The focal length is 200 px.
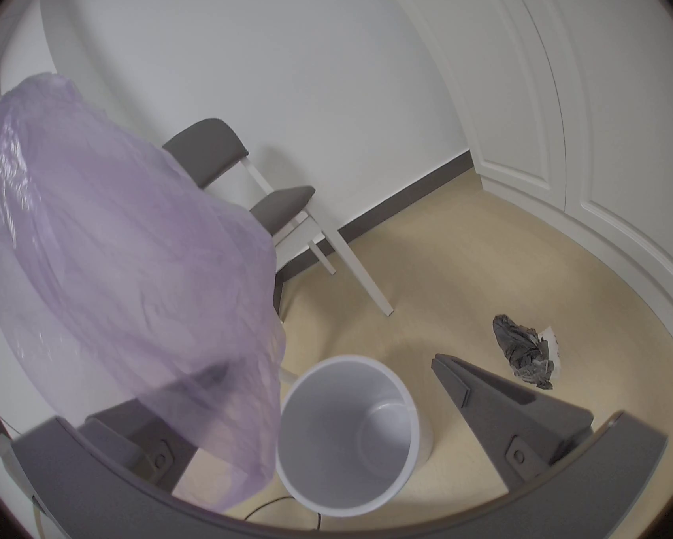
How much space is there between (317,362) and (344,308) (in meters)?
0.21

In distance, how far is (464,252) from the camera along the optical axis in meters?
0.58

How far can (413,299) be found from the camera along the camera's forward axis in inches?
23.34

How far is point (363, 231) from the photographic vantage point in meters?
0.98

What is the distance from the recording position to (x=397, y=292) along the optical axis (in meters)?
0.64

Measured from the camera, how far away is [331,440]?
0.35 meters

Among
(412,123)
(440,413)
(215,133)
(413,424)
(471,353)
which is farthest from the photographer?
(412,123)

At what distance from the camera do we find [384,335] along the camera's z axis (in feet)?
1.87

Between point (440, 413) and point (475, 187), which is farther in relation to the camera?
point (475, 187)

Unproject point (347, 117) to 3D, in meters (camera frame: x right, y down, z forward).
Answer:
(0.044, -0.595, 0.682)

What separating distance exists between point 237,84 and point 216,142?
0.29 m

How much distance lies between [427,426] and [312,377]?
245 millimetres

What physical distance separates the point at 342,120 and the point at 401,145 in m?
0.27

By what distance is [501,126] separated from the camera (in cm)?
38.9

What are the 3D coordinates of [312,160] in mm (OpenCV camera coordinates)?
(-97, -444, 770)

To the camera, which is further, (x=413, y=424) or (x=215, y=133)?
(x=215, y=133)

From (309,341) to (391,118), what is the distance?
3.051 feet

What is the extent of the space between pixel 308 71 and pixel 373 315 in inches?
35.87

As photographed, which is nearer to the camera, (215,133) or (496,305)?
(496,305)

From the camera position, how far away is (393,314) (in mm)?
598

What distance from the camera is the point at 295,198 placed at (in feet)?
1.19

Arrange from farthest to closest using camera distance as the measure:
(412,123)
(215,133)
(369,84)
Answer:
(412,123), (369,84), (215,133)

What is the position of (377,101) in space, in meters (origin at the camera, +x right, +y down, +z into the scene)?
(0.164, -0.661, 0.650)
